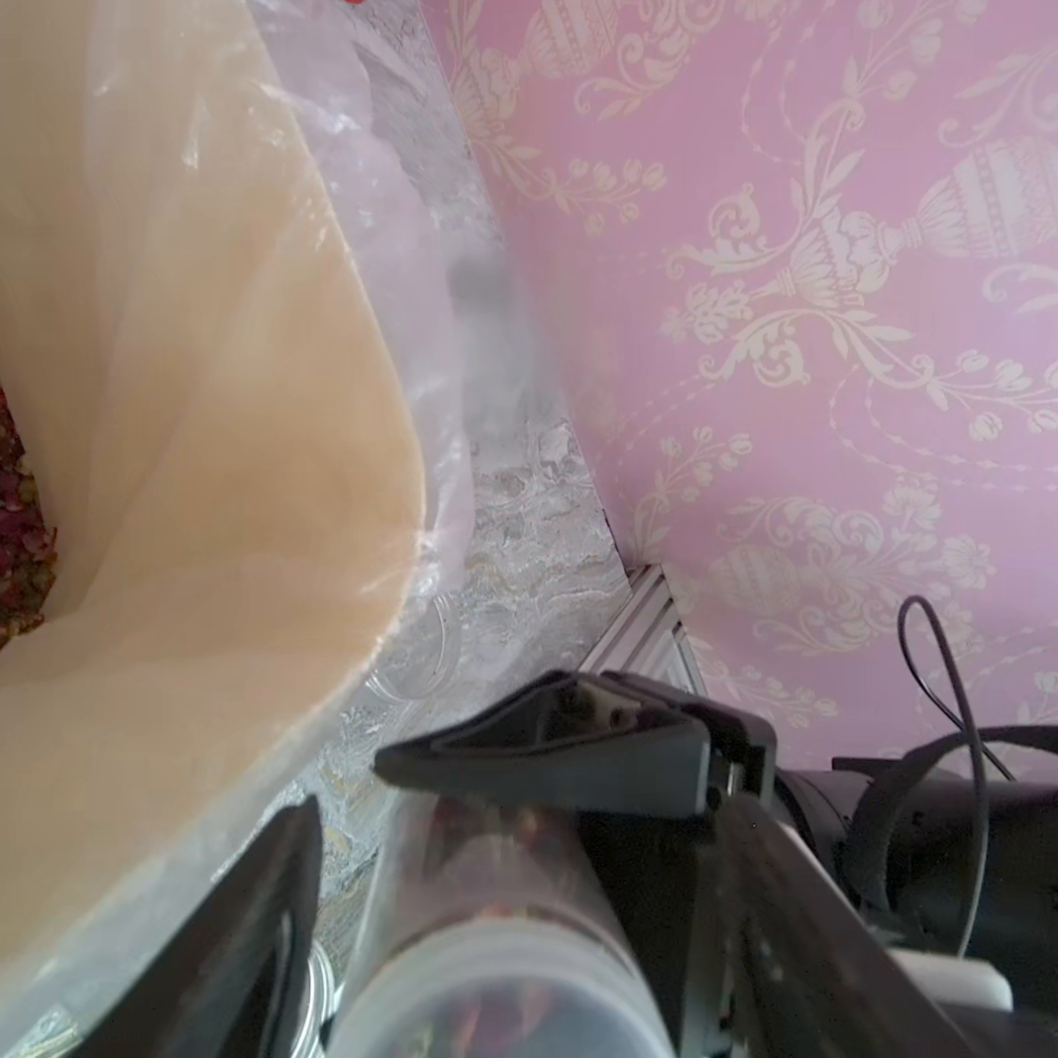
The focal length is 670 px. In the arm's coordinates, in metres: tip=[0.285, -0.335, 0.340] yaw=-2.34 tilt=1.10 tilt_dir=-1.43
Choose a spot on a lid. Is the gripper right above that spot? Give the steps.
Lid: at (505, 986)
Spot straight below the gripper: (282, 789)
Error right in the image ~ 0.000 m
Error up in the image ~ -0.018 m
Image right, in the arm's axes = (cos(yaw), sin(yaw)) = (cos(-2.34), sin(-2.34)) = (-0.696, -0.718)
Image up, in the arm's axes = (-sin(yaw), cos(yaw)) = (0.718, -0.696)
Move = error right * image right + error up * image up = 0.000 * (-0.696, -0.718) + (-0.018) * (0.718, -0.696) = (-0.013, 0.013) m
New position = tip + move = (0.285, -0.335) + (-0.013, 0.013) = (0.272, -0.322) m
Length of the move = sqrt((-0.013)**2 + 0.013**2) = 0.018 m
Lined up (within 0.02 m)? 0.018 < 0.02, so yes
